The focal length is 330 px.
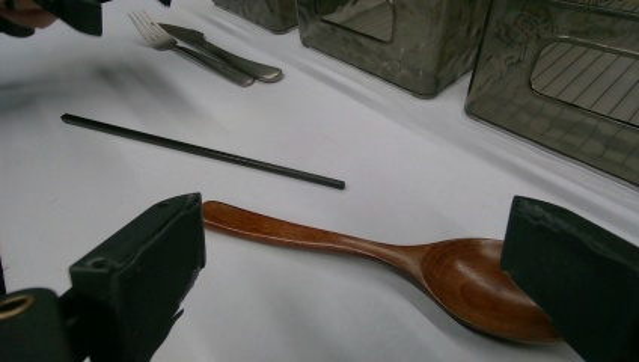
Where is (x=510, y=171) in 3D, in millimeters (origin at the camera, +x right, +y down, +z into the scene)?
(103, -5, 176)

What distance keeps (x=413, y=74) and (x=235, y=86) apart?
143 millimetres

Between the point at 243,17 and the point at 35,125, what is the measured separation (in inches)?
9.00

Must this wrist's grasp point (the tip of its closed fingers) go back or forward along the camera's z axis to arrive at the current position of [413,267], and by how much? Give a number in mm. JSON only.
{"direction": "forward", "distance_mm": 27}

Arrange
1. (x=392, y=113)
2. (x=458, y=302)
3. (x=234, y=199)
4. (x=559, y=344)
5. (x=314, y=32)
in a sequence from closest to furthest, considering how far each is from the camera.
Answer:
(x=559, y=344) → (x=458, y=302) → (x=234, y=199) → (x=392, y=113) → (x=314, y=32)

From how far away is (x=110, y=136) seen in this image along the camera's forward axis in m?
0.25

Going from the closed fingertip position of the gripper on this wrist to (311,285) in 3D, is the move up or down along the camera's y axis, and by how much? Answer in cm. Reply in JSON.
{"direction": "down", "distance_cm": 4.0}

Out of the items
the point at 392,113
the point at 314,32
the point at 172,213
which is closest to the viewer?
the point at 172,213

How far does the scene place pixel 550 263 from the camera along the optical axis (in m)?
0.07

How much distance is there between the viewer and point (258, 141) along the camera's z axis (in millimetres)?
221

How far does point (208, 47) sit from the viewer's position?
12.76 inches

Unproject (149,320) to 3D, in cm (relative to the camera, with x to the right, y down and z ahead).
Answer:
(-3.2, 2.7, 6.2)

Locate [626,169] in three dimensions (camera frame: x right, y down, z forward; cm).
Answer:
(15.7, -0.6, 16.6)

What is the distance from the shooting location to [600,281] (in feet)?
0.20

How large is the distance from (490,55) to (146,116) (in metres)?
0.25

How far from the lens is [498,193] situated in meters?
0.17

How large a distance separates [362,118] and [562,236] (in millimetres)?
165

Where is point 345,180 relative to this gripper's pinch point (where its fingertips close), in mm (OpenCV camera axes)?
(6, -7, 75)

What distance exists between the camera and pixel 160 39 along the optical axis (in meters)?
0.35

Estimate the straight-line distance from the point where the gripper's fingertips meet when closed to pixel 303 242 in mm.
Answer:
52

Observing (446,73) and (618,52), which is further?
(446,73)

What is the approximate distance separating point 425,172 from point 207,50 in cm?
25.1

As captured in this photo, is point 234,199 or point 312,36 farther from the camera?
point 312,36

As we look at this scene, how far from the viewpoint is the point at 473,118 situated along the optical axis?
21.2 centimetres

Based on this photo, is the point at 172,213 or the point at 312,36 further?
the point at 312,36

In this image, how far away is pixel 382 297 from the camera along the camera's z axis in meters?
0.14

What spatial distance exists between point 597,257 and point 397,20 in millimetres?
195
